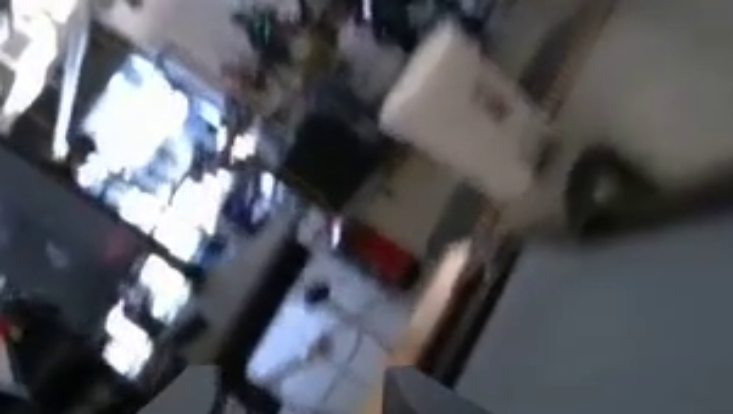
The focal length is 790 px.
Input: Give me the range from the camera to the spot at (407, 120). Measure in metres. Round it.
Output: 3.25 metres
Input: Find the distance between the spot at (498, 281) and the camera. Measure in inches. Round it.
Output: 32 inches
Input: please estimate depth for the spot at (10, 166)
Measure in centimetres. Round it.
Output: 110 centimetres
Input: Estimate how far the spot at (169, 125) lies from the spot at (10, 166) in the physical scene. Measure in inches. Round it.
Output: 157 inches
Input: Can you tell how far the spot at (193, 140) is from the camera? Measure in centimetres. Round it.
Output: 497 centimetres
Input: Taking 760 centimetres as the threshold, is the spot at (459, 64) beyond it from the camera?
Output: no
